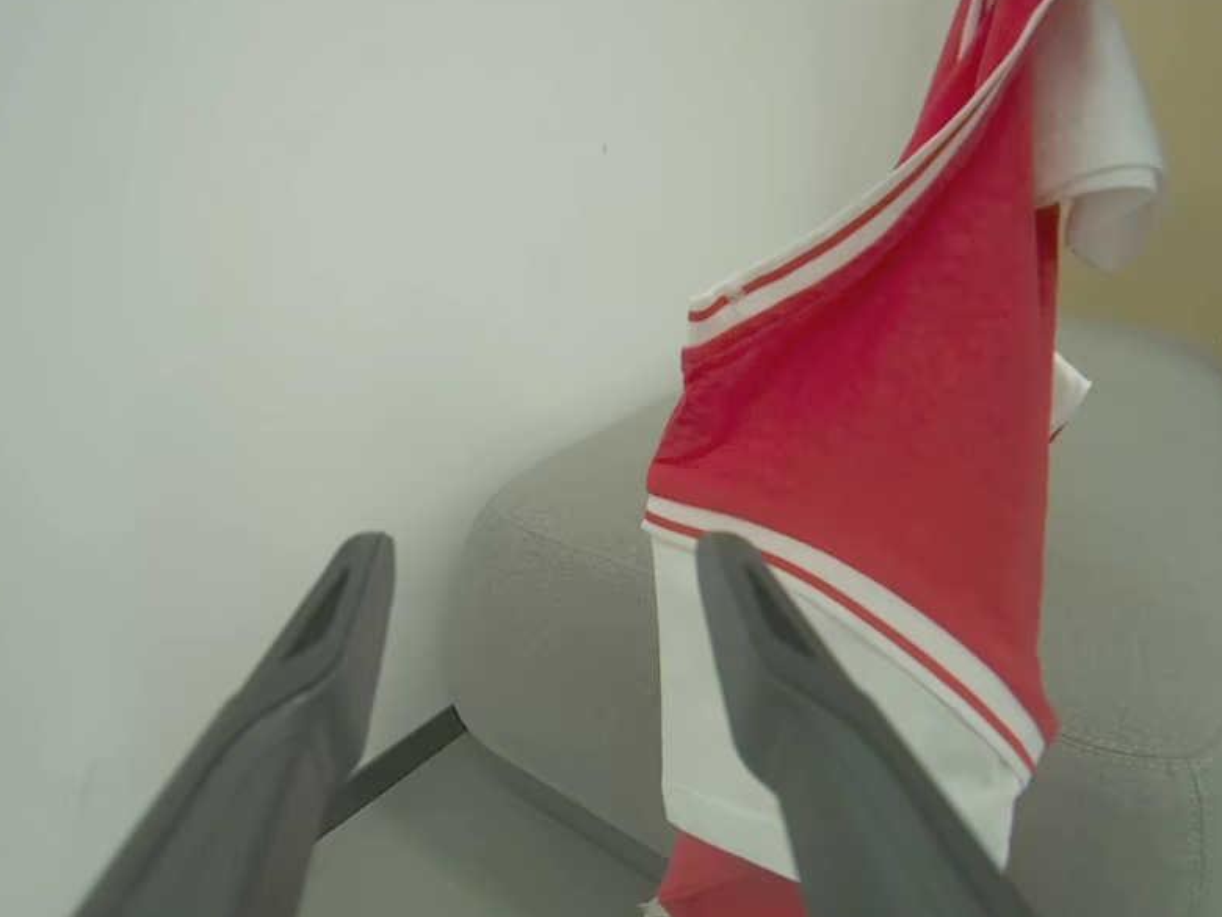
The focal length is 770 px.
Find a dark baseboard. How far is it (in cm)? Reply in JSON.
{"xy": [431, 737], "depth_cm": 79.6}
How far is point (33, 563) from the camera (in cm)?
46.1
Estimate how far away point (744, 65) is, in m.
0.893
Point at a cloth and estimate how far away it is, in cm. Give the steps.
Position in the image: (864, 419)
Edges: (677, 409), (1045, 482)
Apparent span = √((1045 - 677)² + (482 - 409)²) = 375 px
True span ≈ 11.0 cm
Depth = focal length × true span / apparent span = 770 × 11.0 / 375 = 22.6 cm
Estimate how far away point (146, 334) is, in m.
0.477
